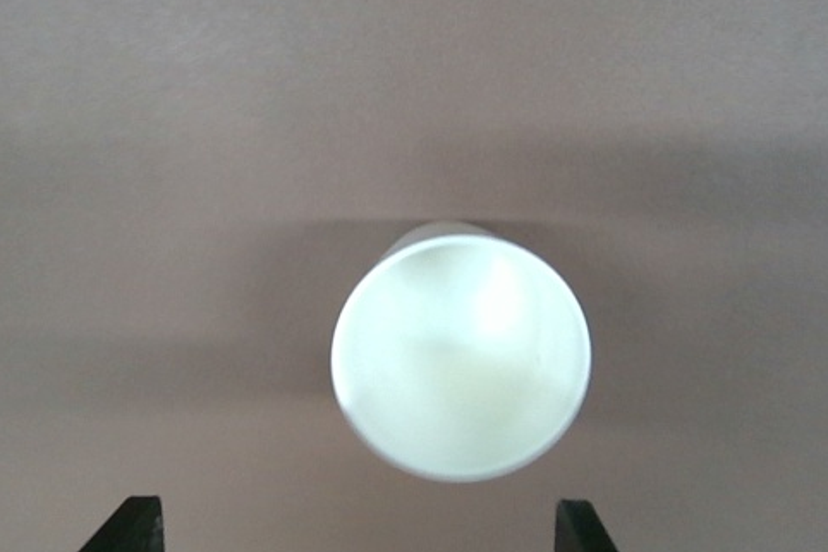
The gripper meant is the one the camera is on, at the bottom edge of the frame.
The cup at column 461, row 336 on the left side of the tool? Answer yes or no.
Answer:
no
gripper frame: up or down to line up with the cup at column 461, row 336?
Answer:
up
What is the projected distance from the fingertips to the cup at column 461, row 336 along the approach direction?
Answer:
around 11.6 cm
